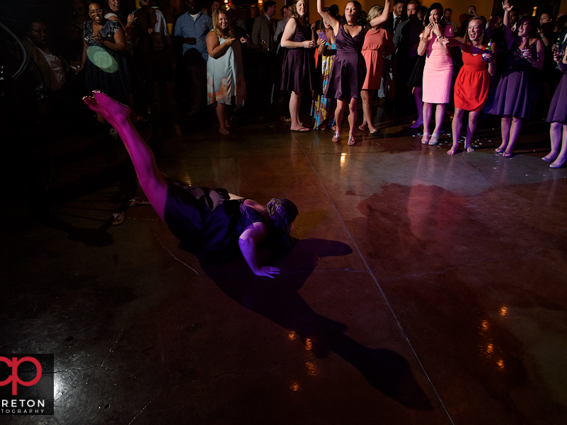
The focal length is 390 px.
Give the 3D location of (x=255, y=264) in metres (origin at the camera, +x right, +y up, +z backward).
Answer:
(-0.18, -0.34, -2.55)

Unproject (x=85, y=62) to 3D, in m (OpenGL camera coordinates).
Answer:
(-2.63, 1.99, -5.28)

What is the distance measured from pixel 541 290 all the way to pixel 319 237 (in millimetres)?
1575

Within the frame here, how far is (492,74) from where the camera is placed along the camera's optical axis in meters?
4.83

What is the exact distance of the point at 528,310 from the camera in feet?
7.72

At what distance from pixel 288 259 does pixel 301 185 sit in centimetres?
146

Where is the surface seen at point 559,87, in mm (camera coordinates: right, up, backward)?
(3199, 1451, -4458)

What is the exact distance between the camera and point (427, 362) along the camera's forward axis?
2009 millimetres

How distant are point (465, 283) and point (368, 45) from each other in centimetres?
409

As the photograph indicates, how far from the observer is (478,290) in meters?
2.53

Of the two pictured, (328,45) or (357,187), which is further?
(328,45)

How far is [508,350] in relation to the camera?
2070 millimetres

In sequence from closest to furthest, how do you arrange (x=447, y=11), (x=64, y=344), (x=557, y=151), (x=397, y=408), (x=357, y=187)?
(x=397, y=408)
(x=64, y=344)
(x=357, y=187)
(x=557, y=151)
(x=447, y=11)

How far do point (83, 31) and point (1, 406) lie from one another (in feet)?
15.4

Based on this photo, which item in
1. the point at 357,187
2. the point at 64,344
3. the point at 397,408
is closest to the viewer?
the point at 397,408

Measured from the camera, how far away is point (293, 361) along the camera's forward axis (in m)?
2.03

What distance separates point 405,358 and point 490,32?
4405mm

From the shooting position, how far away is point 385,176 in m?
4.47

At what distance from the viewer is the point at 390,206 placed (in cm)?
372

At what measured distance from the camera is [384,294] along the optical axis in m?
2.52

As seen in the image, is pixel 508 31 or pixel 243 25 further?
pixel 243 25

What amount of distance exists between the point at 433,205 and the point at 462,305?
1537mm

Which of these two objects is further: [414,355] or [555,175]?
[555,175]
